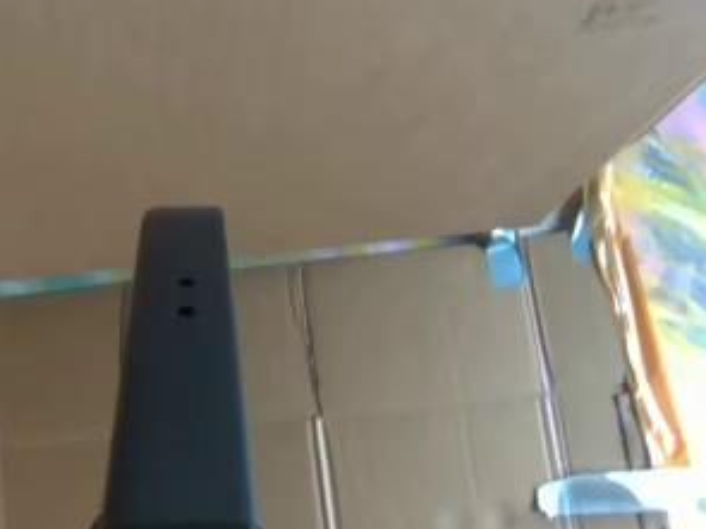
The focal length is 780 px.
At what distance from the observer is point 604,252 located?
1.130 meters

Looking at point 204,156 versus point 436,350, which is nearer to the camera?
point 204,156

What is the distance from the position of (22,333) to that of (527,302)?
698 millimetres

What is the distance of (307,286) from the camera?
108.5 cm

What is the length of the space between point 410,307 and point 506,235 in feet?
0.535

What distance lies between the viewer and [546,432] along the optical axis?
3.533 ft

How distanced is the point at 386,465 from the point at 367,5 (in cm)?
72.1

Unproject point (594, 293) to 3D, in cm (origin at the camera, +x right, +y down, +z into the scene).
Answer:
(31.1, 3.9, 111.6)

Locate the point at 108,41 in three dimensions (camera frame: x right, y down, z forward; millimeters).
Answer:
(-141, -130, 436)

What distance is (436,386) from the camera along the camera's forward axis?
1.075 m

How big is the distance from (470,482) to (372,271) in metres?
0.303

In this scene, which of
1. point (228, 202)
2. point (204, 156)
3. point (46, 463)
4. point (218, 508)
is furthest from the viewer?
point (46, 463)

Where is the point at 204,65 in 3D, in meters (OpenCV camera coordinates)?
(-0.095, -0.126, 0.489)

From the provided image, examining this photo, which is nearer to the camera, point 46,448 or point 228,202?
point 228,202

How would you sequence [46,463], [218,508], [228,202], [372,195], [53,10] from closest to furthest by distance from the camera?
1. [218,508]
2. [53,10]
3. [228,202]
4. [372,195]
5. [46,463]

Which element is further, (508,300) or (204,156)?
(508,300)

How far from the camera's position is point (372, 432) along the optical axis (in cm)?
105.7

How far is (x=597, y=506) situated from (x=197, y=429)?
107.3 centimetres

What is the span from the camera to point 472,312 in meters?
1.097

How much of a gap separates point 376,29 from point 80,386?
2.447 feet

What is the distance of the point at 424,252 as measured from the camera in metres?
1.105

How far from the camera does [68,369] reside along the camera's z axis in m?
1.044

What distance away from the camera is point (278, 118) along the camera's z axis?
0.595 metres
